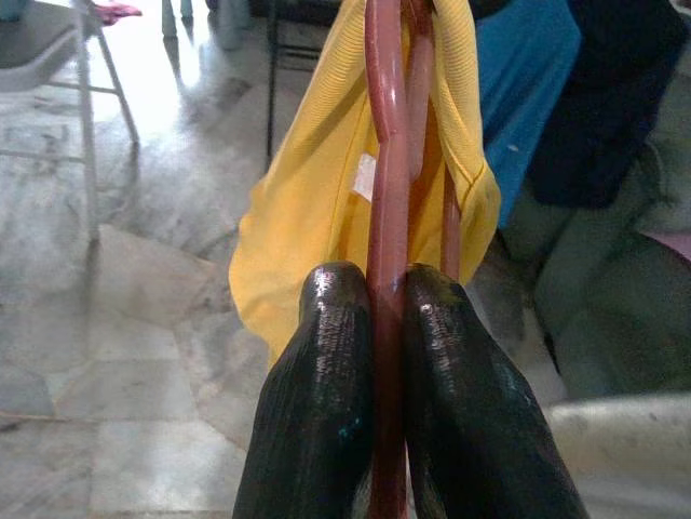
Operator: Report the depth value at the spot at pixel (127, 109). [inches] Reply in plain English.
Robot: About 48.5 in.
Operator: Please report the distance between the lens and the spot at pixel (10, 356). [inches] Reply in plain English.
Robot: Depth: 33.0 in.
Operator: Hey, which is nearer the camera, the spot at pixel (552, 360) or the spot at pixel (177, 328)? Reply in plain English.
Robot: the spot at pixel (177, 328)
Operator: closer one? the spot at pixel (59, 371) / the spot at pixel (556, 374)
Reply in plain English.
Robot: Should be the spot at pixel (59, 371).
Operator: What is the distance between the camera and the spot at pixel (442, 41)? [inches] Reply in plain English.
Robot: About 4.8 in from the camera.
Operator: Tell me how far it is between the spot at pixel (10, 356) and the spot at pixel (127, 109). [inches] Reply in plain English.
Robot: 28.4 in or so.
